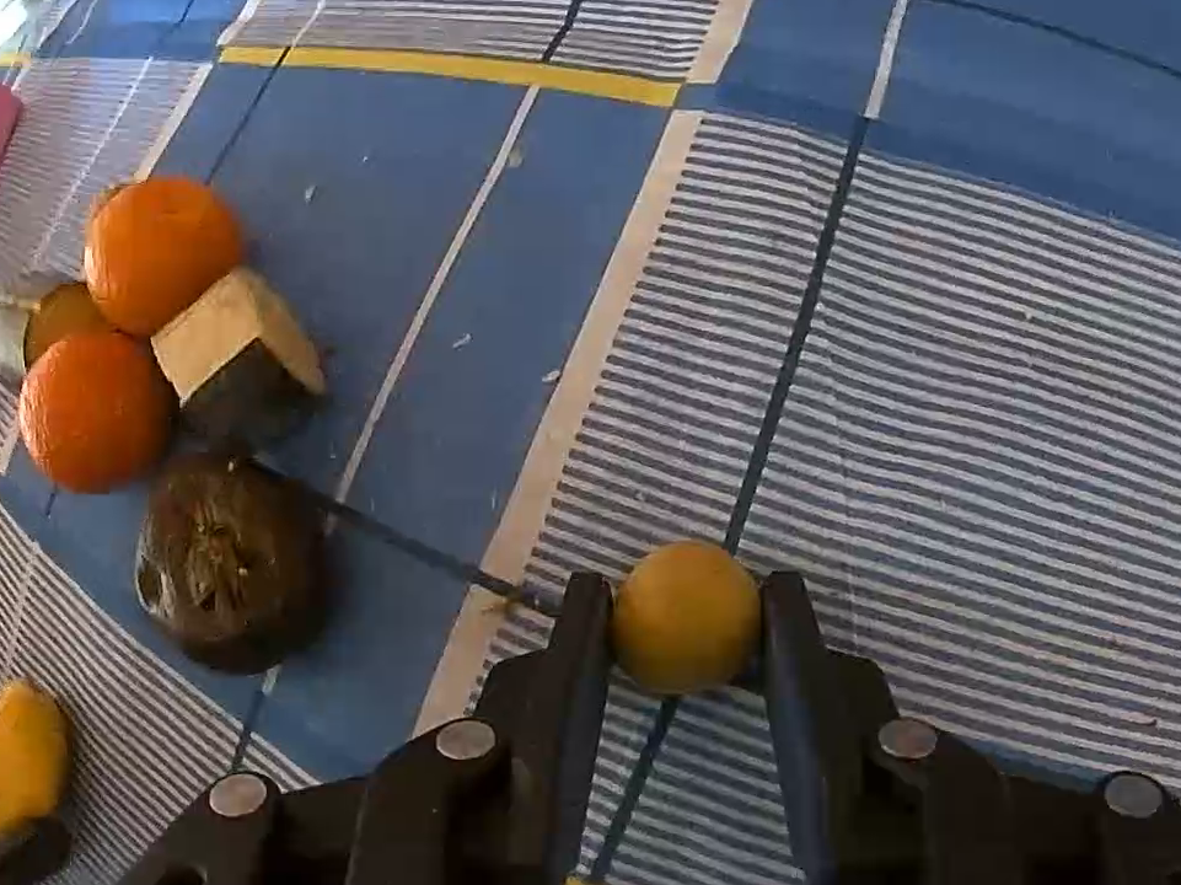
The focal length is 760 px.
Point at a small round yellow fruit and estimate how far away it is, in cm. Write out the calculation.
Position in the image: (688, 602)
Edges: (685, 541), (685, 693)
Apparent span = 693 − 541 = 152 px
Real span ≈ 2.4 cm
Distance = focal length × real span / apparent span = 760 × 2.4 / 152 = 12.0 cm
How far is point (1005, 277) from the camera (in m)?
0.13
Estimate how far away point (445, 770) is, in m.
0.07
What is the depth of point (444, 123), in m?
0.17
